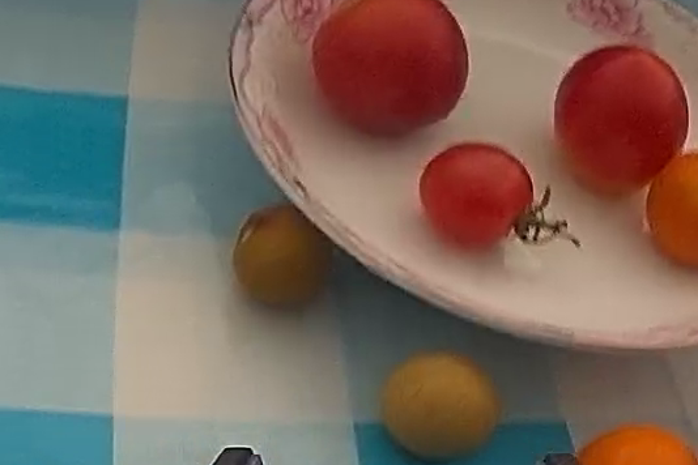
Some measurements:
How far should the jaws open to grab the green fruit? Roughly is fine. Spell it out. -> One inch.
